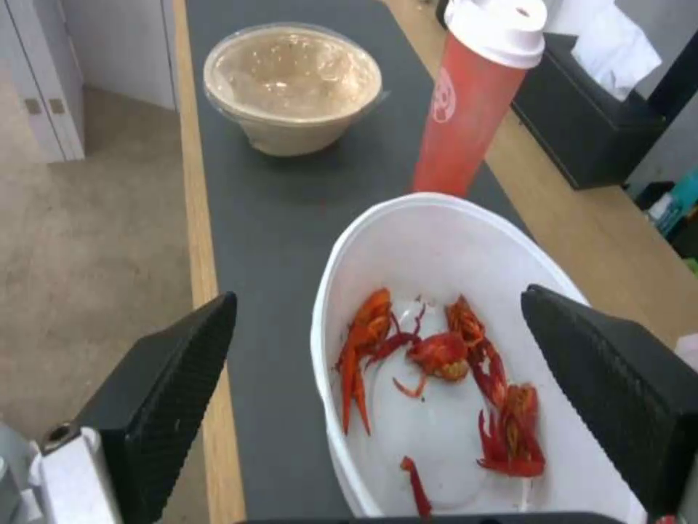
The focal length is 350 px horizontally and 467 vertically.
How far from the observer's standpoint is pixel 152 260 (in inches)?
48.00

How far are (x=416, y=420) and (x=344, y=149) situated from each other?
28.3cm

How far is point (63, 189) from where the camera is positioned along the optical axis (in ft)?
4.163

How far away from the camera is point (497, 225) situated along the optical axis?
0.323 metres

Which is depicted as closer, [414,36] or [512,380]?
[512,380]

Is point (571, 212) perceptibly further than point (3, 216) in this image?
No

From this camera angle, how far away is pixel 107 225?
1.243 metres

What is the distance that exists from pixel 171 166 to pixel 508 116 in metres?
1.308

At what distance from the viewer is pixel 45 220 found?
1.197 metres

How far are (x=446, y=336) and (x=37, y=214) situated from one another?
1472 millimetres

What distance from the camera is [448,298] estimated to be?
36.4 cm

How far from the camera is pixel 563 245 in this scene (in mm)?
489

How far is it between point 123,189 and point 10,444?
2.669 feet

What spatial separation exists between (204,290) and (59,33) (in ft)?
4.923

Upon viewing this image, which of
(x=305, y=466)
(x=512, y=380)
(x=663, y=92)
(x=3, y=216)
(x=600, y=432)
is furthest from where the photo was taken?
(x=3, y=216)

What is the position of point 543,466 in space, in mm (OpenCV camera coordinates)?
(158, 126, 285)

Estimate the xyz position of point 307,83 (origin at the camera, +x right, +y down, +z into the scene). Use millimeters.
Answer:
(-59, -180, 473)

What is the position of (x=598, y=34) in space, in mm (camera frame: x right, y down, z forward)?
(404, -278, 568)

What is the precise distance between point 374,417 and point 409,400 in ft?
0.118

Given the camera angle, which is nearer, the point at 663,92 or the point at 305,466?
the point at 305,466

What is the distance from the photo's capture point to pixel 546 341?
110 mm

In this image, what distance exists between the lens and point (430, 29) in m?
0.747

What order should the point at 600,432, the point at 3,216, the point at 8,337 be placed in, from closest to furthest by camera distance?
the point at 600,432 → the point at 8,337 → the point at 3,216
